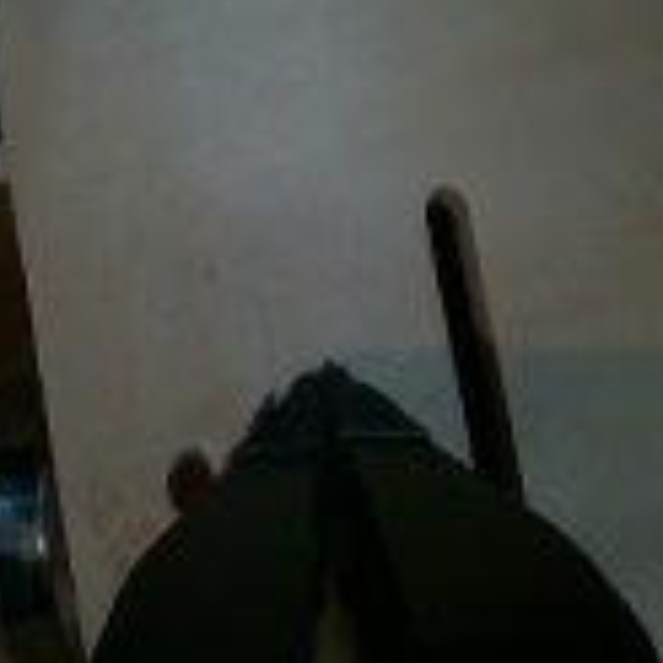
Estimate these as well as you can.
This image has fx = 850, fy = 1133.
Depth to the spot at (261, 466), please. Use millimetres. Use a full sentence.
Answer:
In camera coordinates, the spot at (261, 466) has a depth of 111 millimetres.
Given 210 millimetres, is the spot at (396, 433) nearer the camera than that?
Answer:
Yep.
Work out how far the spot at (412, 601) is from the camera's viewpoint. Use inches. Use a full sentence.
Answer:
Measured from the camera, the spot at (412, 601) is 3.3 inches away.
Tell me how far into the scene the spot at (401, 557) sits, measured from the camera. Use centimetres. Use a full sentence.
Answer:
From where the picture was taken, the spot at (401, 557) is about 9.0 centimetres away.
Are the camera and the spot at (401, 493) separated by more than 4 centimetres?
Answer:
Yep.
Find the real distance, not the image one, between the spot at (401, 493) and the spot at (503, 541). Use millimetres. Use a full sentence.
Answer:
Between the spot at (401, 493) and the spot at (503, 541), the distance is 15 millimetres.
